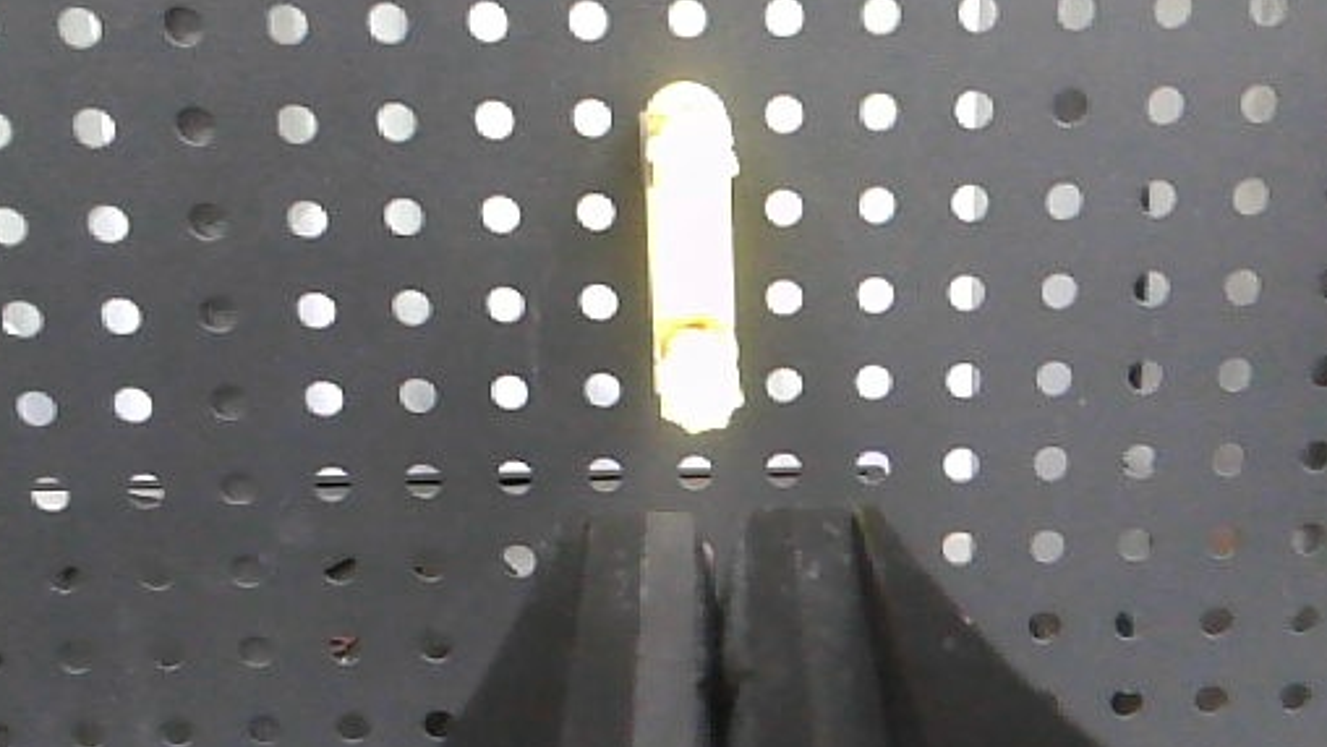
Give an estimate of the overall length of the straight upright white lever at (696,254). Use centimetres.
End to end, the straight upright white lever at (696,254) spans about 6 cm.

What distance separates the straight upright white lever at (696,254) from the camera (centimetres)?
The straight upright white lever at (696,254) lies at roughly 20 cm from the camera.

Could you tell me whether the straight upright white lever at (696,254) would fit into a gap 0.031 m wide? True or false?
true

